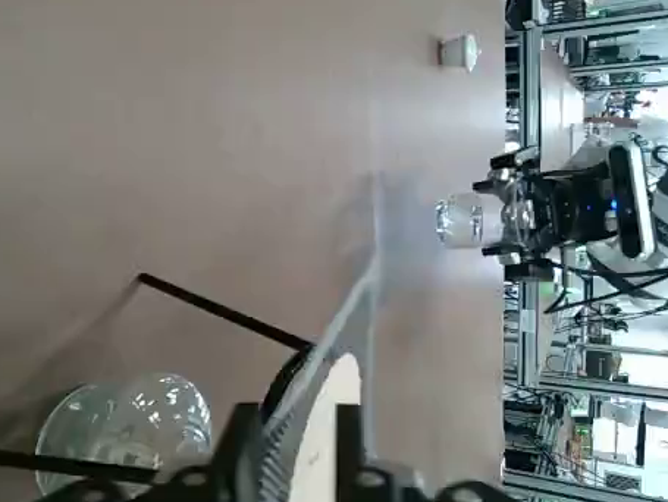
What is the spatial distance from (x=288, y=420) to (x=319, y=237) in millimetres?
312

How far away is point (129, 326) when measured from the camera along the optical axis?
304 millimetres

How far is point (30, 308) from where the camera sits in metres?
0.250

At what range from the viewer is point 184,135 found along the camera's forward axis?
337 millimetres

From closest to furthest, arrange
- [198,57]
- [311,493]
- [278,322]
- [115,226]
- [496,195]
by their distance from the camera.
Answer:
[311,493] → [115,226] → [198,57] → [278,322] → [496,195]

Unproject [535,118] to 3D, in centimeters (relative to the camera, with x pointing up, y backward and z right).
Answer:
(45.3, -193.6, 68.4)

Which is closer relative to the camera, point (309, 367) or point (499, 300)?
point (309, 367)

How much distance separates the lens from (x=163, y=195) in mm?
323

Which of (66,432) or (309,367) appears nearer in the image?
(309,367)

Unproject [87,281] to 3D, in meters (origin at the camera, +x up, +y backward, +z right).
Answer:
(-0.015, -0.278, -0.121)

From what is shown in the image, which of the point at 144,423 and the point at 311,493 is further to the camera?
the point at 144,423

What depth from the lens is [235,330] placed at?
389 mm

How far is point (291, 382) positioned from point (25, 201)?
14.3 centimetres

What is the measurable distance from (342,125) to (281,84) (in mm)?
110

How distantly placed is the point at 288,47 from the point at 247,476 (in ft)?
1.226

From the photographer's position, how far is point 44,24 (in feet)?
0.826

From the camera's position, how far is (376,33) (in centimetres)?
59.6

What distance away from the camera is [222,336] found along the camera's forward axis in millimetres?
376

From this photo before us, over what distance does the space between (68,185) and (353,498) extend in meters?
0.221

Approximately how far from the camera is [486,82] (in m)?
1.091

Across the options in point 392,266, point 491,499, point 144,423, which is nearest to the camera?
point 491,499

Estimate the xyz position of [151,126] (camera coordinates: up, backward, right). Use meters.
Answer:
(0.069, -0.313, -0.101)

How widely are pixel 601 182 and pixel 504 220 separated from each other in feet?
0.318
